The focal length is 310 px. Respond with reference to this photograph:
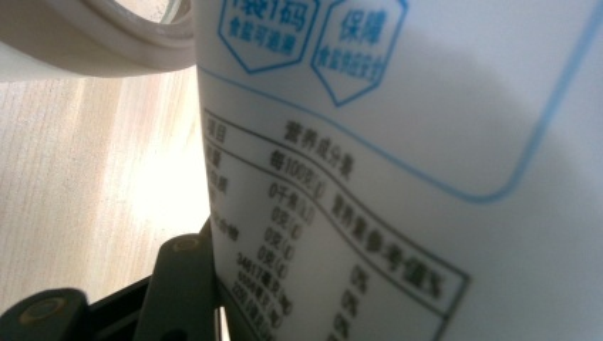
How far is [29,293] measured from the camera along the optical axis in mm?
123

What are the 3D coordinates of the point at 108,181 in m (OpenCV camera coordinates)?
(-0.099, 0.006, 0.158)

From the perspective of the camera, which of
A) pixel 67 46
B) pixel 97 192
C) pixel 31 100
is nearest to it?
pixel 67 46

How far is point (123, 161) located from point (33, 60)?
129mm

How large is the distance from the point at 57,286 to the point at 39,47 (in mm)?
130

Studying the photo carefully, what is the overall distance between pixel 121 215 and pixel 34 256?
0.045 m

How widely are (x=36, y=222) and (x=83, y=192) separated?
2.3 cm

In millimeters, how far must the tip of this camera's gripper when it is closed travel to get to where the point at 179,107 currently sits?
146

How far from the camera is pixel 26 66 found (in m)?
0.054

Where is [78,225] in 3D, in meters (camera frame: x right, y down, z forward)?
(-0.103, 0.026, 0.143)

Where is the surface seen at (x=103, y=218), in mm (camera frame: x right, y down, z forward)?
(-100, 24, 155)

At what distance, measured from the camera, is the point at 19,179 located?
118 millimetres

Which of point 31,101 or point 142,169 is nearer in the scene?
point 31,101

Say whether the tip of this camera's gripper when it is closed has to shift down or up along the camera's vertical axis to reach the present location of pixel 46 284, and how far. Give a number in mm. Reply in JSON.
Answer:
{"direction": "down", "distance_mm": 42}

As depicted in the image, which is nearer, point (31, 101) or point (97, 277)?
point (31, 101)

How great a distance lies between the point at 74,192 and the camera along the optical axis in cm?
14.0

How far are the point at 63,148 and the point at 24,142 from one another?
15mm

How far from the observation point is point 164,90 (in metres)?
0.198

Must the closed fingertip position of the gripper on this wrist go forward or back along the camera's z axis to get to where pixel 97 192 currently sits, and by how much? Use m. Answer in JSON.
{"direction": "forward", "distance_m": 0.039}

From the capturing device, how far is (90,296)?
0.489 feet

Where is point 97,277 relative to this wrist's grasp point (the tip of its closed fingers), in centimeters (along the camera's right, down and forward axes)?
(-11.0, 4.7, 4.0)

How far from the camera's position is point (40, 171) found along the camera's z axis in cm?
12.5

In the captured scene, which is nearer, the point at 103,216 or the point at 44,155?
the point at 44,155

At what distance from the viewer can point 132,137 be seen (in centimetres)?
17.3

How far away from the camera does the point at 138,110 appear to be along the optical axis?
0.177 metres

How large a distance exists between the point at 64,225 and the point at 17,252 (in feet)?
0.063

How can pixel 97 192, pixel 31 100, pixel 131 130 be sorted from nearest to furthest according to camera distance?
pixel 31 100
pixel 97 192
pixel 131 130
